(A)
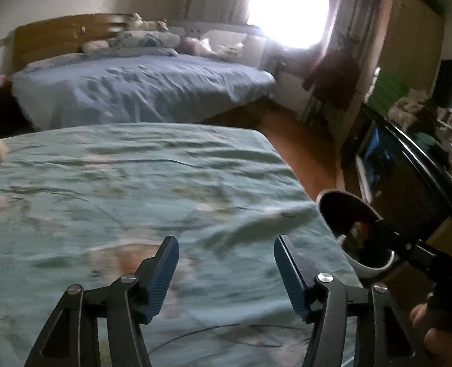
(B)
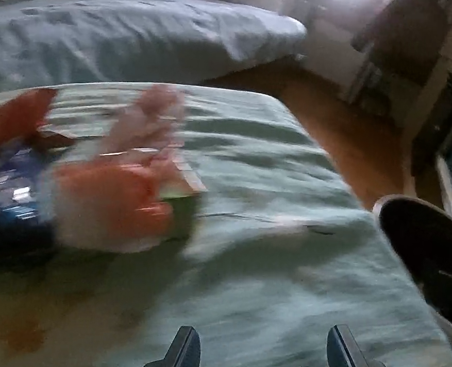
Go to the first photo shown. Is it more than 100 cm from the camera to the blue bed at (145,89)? No
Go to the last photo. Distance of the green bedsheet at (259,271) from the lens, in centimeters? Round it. Around 20 cm
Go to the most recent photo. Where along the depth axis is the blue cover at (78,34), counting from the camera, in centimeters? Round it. Around 52 cm
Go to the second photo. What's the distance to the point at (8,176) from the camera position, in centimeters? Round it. Around 17 cm
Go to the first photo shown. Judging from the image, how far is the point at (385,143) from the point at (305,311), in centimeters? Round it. Around 94 cm
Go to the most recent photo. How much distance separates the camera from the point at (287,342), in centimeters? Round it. Around 16 cm
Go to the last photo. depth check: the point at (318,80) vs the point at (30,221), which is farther The point at (318,80)
